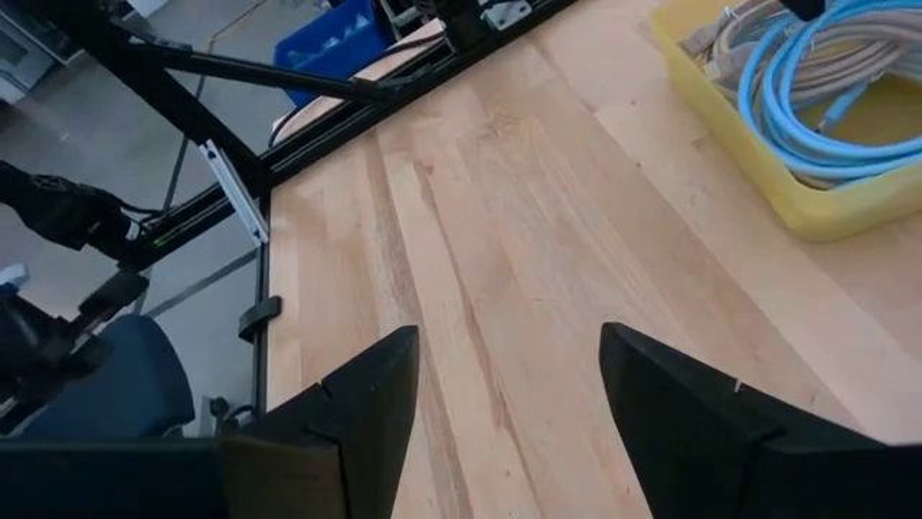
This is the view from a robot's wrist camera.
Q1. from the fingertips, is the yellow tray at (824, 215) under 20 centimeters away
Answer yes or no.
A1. No.

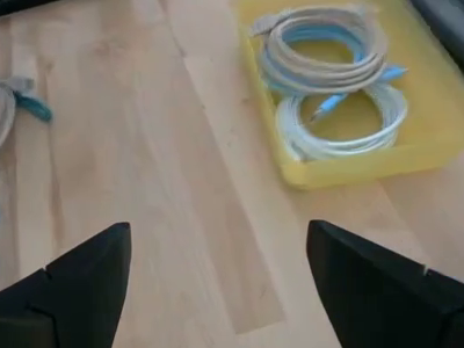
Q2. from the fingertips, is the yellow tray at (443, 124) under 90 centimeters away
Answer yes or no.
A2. Yes.

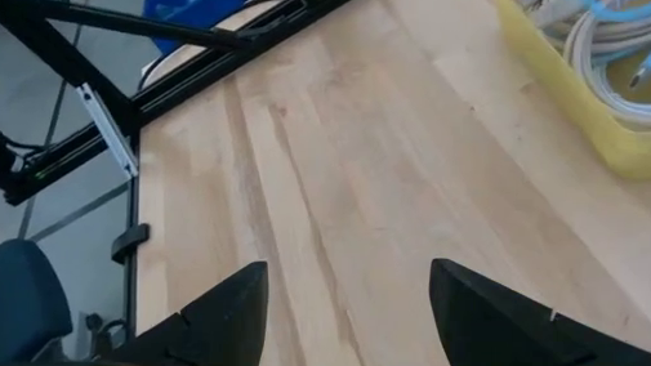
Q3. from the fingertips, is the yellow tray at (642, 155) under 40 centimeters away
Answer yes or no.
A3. Yes.

